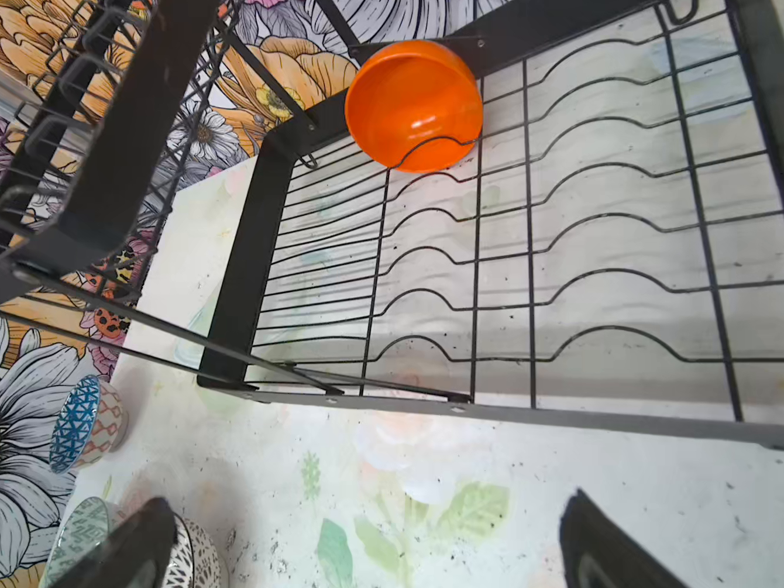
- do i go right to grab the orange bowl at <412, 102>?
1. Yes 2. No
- 1
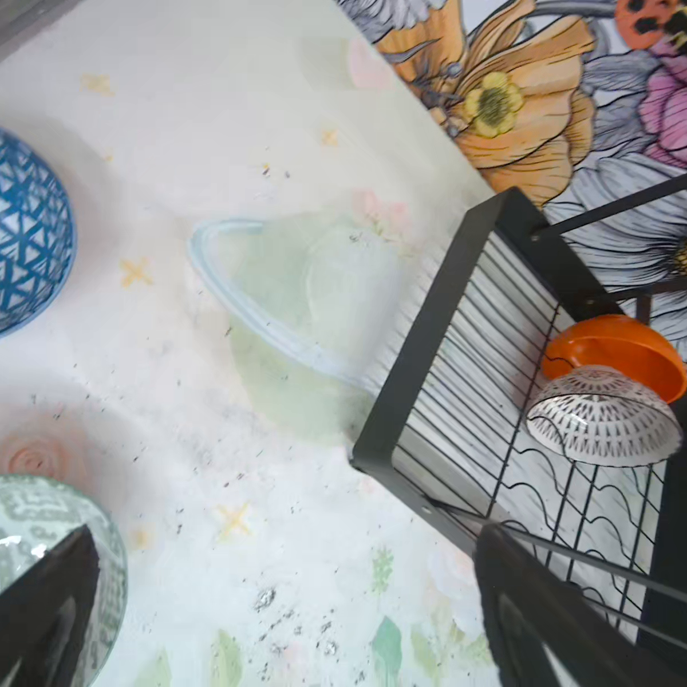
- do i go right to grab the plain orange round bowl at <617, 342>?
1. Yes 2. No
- 1
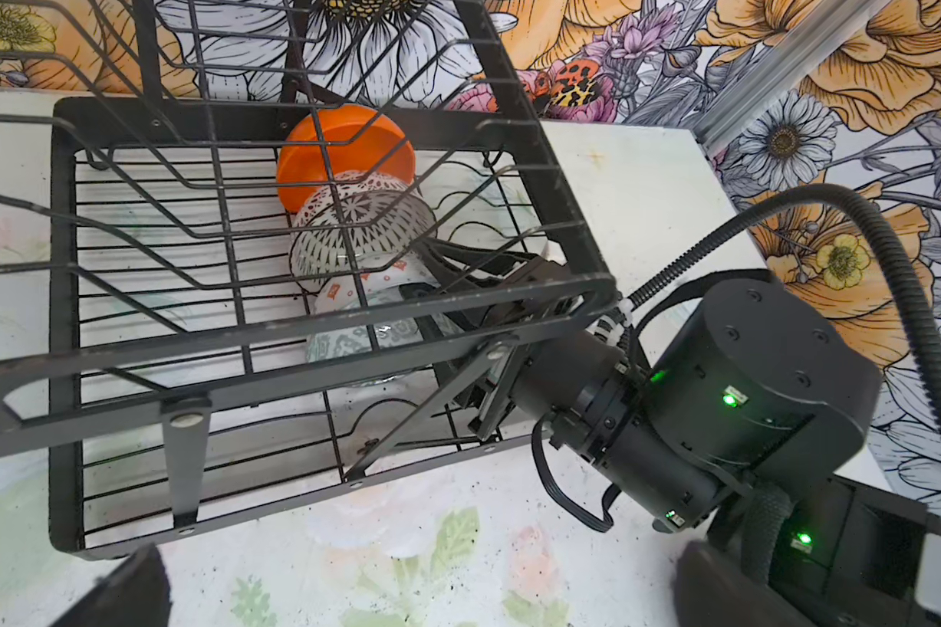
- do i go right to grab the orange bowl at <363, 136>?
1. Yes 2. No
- 2
